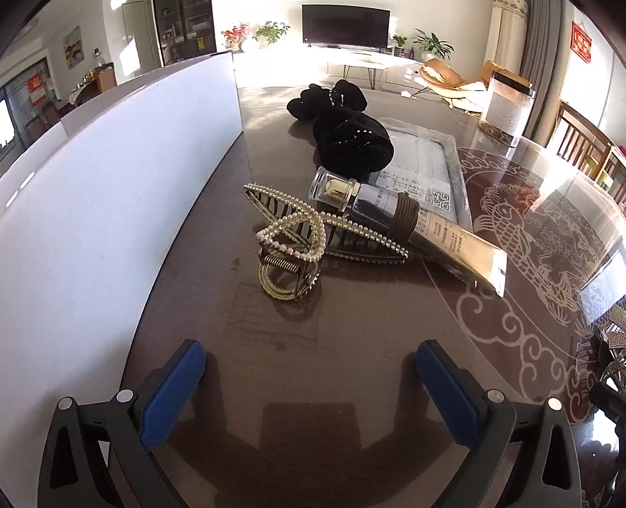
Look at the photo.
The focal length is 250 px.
Relative to the camera, the spot at pixel <245, 247> sits at a depth of 15.4 cm.
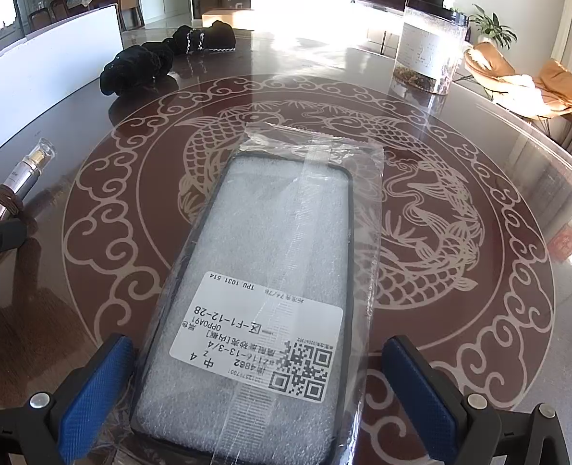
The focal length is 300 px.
Relative to the camera, the spot at pixel <116, 165> sits at a depth of 18.3 cm.
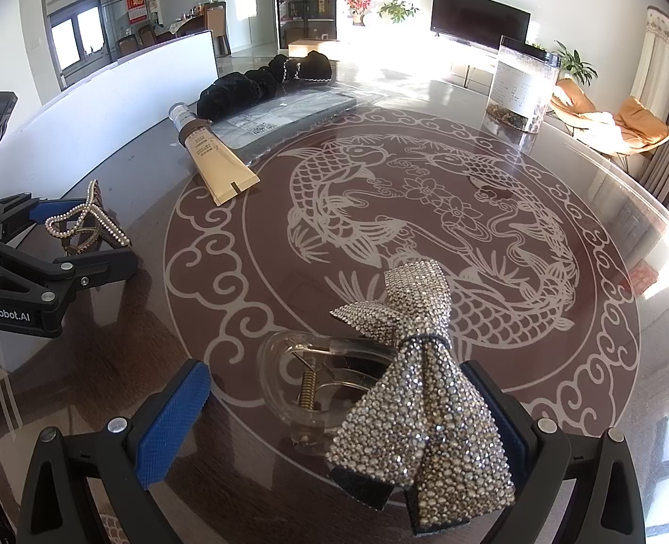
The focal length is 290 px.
Relative to the camera, the spot at pixel <289, 432> sits at a depth of 10.0 cm.
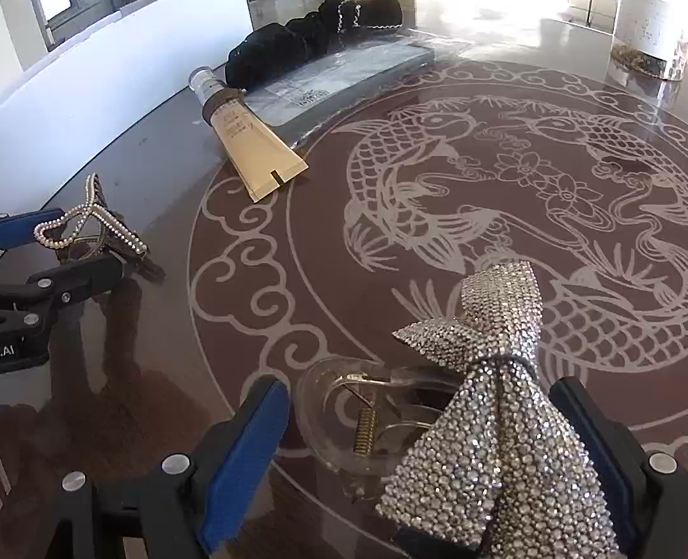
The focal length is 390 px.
Relative to the camera, the spot at pixel <247, 421> sits at a depth of 9.1 cm.
